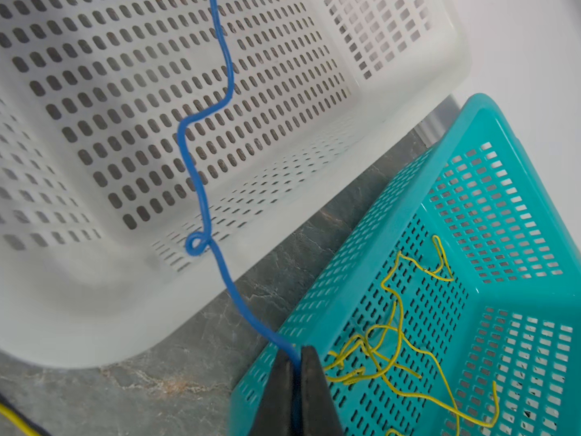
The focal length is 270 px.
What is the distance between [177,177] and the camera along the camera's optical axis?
0.658 ft

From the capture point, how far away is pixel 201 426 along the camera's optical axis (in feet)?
0.638

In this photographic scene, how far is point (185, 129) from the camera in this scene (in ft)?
0.683

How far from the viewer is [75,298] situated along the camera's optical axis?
9.7 centimetres

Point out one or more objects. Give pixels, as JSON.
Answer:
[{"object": "blue cable", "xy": [187, 151]}]

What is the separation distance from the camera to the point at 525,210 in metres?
0.274

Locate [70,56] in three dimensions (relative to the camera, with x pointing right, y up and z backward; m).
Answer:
(-0.147, 0.101, -0.180)

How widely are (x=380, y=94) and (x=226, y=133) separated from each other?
0.535 ft

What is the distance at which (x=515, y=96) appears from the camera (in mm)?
298

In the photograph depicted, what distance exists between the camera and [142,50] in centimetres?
20.1

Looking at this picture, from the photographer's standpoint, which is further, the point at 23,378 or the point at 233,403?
the point at 233,403

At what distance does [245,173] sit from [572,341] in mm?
356

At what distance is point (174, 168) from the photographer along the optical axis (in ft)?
0.659

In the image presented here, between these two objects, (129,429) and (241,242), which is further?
(129,429)

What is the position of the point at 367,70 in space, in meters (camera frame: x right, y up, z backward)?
(0.083, 0.149, -0.288)

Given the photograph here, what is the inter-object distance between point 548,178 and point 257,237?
406mm

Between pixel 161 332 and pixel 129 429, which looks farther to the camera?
pixel 129 429

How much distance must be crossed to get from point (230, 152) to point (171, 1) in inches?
4.87
